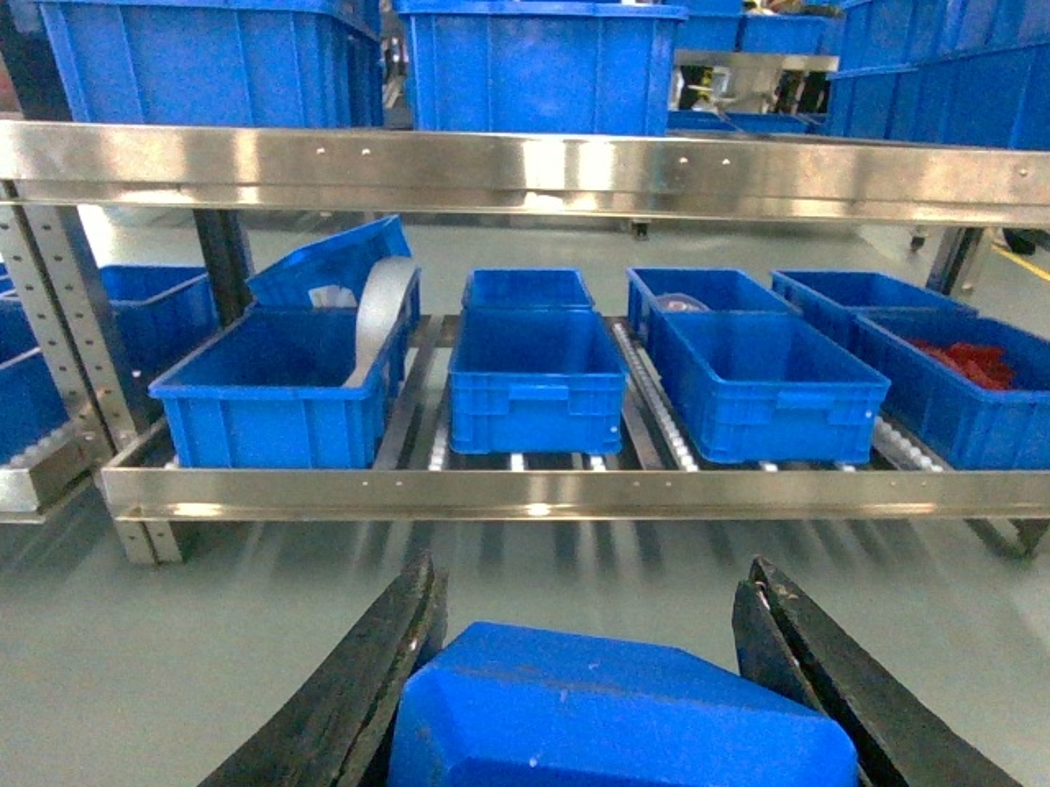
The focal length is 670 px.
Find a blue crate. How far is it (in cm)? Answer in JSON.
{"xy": [537, 376], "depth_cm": 115.6}
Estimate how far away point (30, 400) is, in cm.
123.1
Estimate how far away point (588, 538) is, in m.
1.556
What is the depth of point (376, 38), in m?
1.026
